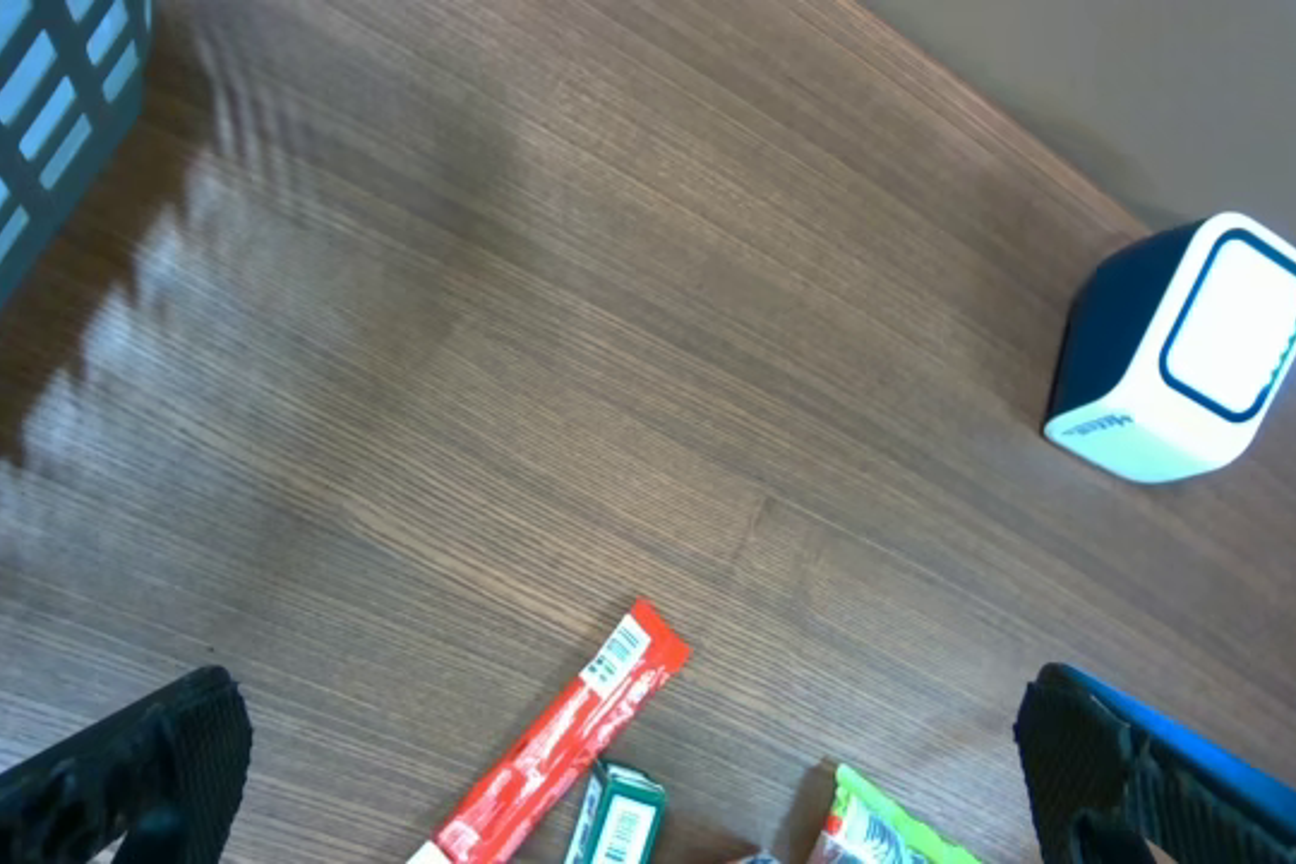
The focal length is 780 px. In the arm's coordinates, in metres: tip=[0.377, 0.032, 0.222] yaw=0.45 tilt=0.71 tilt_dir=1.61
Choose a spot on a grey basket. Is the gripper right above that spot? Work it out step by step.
Grey basket: at (3, 80)
Where the gripper would land: (444, 618)
Offset right in the picture ≈ -0.129 m
Offset up in the picture ≈ 0.141 m
Picture right, in the arm's axes = (cos(yaw), sin(yaw)) = (cos(0.45), sin(0.45)) = (0.900, 0.435)
Picture up, in the arm's axes = (-sin(yaw), cos(yaw)) = (-0.435, 0.900)
Move = offset right * picture right + offset up * picture up = -0.129 * (0.900, 0.435) + 0.141 * (-0.435, 0.900) = (-0.177, 0.071) m
Target = tip + move = (0.377, 0.032) + (-0.177, 0.071) = (0.200, 0.103) m
Length of the move = sqrt((-0.177)^2 + 0.071^2) = 0.191 m
Lined up (within 0.02 m)? 0.191 >= 0.02, so no
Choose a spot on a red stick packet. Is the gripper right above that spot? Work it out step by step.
Red stick packet: at (644, 651)
Where the gripper would land: (444, 618)
Offset right in the picture ≈ 0.084 m
Offset up in the picture ≈ -0.014 m
Picture right, in the arm's axes = (cos(yaw), sin(yaw)) = (cos(0.45), sin(0.45)) = (0.900, 0.435)
Picture up, in the arm's axes = (-sin(yaw), cos(yaw)) = (-0.435, 0.900)
Move = offset right * picture right + offset up * picture up = 0.084 * (0.900, 0.435) + (-0.014) * (-0.435, 0.900) = (0.082, 0.024) m
Target = tip + move = (0.377, 0.032) + (0.082, 0.024) = (0.459, 0.056) m
Length of the move = sqrt(0.082^2 + 0.024^2) = 0.085 m
Lined up (within 0.02 m)? 0.085 >= 0.02, so no
